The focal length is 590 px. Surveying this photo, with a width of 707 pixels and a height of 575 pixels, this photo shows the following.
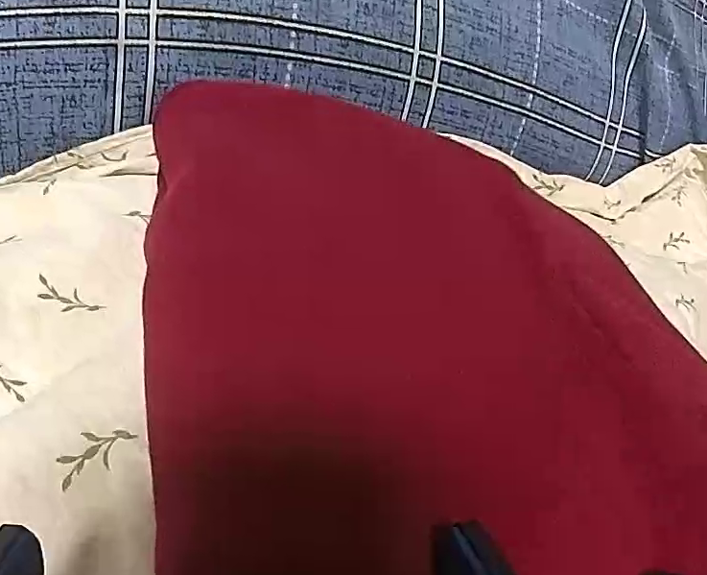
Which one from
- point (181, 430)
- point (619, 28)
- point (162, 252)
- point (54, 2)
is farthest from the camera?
point (619, 28)

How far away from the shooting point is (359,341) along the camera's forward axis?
0.453 ft

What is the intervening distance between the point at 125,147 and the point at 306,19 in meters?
0.112

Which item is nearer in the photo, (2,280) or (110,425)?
(110,425)

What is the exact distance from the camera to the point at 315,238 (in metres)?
0.155

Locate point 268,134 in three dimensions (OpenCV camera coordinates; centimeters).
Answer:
(-2.6, -5.0, 18.7)

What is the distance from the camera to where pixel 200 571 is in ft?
0.329

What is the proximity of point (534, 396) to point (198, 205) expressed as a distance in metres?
0.105

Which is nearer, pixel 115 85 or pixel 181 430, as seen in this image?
pixel 181 430

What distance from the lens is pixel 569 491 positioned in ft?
0.437

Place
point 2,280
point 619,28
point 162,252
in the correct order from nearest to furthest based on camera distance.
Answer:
1. point 162,252
2. point 2,280
3. point 619,28

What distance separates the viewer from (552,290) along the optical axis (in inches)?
7.08

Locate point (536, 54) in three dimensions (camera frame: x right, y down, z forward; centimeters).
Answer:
(11.8, -14.6, 33.8)

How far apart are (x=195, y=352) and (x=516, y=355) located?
83 mm

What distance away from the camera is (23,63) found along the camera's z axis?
229 millimetres

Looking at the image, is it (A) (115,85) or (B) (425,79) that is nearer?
(A) (115,85)

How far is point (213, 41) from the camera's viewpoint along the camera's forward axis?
0.870 ft

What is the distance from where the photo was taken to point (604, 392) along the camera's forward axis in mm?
159

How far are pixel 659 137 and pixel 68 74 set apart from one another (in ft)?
1.299

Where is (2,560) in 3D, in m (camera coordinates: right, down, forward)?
(-0.059, 0.046, 0.080)

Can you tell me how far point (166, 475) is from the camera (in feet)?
0.383

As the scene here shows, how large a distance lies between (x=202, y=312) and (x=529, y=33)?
0.964ft

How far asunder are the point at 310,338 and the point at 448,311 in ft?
0.133
